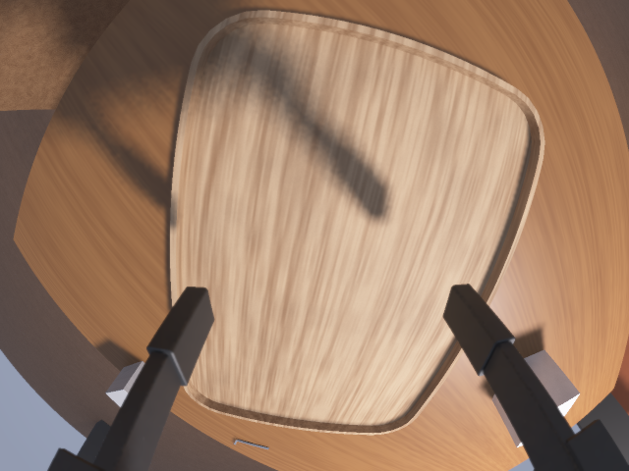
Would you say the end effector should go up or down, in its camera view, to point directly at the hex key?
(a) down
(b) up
(a)
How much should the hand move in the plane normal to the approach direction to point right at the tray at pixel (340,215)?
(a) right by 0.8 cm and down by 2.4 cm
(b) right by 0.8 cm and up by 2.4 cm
(b)
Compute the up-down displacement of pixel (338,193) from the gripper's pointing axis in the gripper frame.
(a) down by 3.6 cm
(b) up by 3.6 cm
(b)
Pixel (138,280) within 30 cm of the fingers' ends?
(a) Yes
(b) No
(a)
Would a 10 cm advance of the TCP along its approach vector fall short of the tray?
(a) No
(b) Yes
(a)
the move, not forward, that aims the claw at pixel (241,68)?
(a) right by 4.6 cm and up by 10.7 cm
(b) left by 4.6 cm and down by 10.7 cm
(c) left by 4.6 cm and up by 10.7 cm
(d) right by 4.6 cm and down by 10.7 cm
(c)
